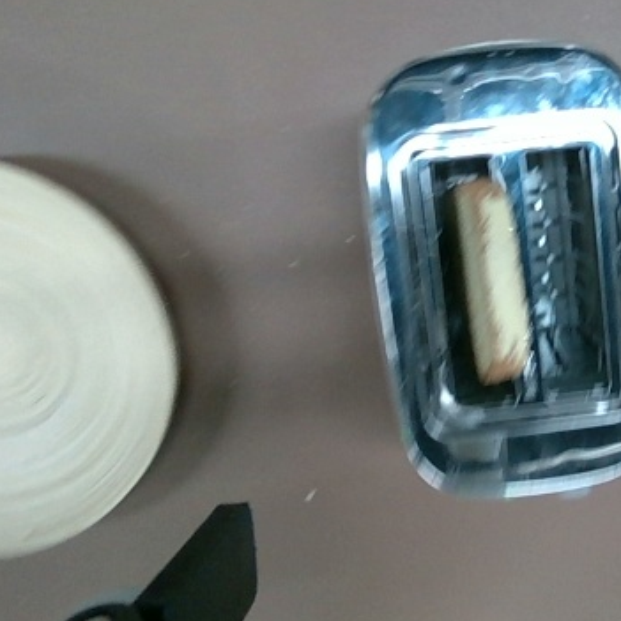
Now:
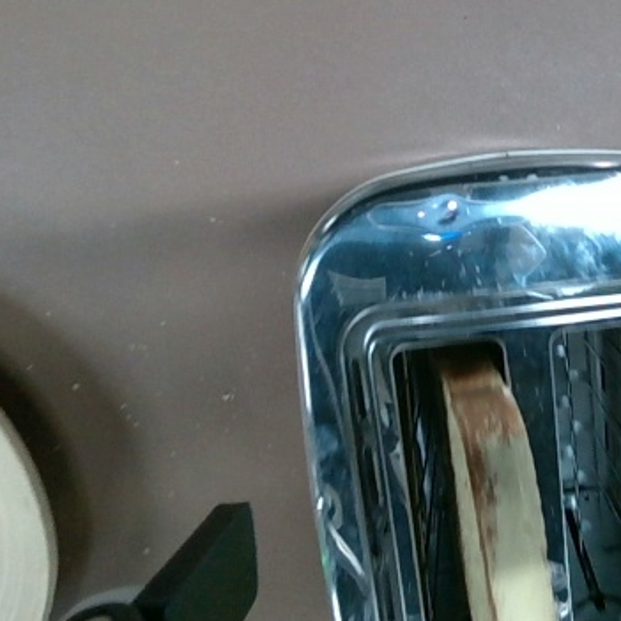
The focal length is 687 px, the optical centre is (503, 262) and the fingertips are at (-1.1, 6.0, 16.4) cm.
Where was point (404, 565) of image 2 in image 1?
[432, 303]
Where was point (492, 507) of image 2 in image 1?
[486, 232]
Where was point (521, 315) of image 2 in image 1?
[504, 140]
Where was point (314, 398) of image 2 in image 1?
[374, 195]
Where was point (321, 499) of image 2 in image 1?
[379, 258]
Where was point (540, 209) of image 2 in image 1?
[516, 72]
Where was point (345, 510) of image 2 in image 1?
[396, 266]
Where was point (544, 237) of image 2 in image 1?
[518, 89]
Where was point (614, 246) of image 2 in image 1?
[560, 96]
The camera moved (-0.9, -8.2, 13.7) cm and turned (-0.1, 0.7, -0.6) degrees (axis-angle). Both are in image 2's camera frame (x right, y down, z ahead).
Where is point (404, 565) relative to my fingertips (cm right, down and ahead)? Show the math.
Match in image 1: (432, 303)
Lens distortion: small
Corrected for the turn = (432, 303) rotated by (0.1, -0.7, 0.6) degrees = (423, 301)
Disparity in y = 301 − 565 = -264 px
Pixels from centre = 301 − 262 = 39 px
Depth = (focal length × move down − pixels from centre × move ahead) ÷ disparity = (687 × (-8.2) − 39 × 13.7) ÷ (-264) = (-5633.4 − 534.3) ÷ (-264) = -6167.7 ÷ (-264) = 23.4 cm
Right of the camera = (x − centre x) × depth ÷ focal length = (404 − 503) × 23.4 ÷ 687 = -3.4 cm
Down from the camera = (y − centre y) × depth ÷ focal length = (565 − 262) × 23.4 ÷ 687 = 10.3 cm
Offset = (right, down, depth) − fingertips = (-3.4, 10.3, 23.4) − (-1.1, 6.0, 16.4) = (-2.3, 4.3, 7.0) cm
Would the fingertips close on that exact spot? no
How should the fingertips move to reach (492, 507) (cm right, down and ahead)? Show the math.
Match in image 1: (486, 232)
Lens distortion: small
Corrected for the turn = (486, 232) rotated by (0.1, -0.7, 0.6) degrees = (478, 231)
Disparity in y = 231 − 507 = -276 px
Pixels from centre = 231 − 262 = -31 px
Depth = (focal length × move down − pixels from centre × move ahead) ÷ disparity = (687 × (-8.2) − (-31) × 13.7) ÷ (-276) = (-5633.4 − (-424.7)) ÷ (-276) = -5208.7 ÷ (-276) = 18.9 cm
Right of the camera = (x − centre x) × depth ÷ focal length = (492 − 503) × 18.9 ÷ 687 = -0.3 cm
Down from the camera = (y − centre y) × depth ÷ focal length = (507 − 262) × 18.9 ÷ 687 = 6.7 cm
Offset = (right, down, depth) − fingertips = (-0.3, 6.7, 18.9) − (-1.1, 6.0, 16.4) = (0.8, 0.7, 2.5) cm
Would the fingertips close on that exact spot? no
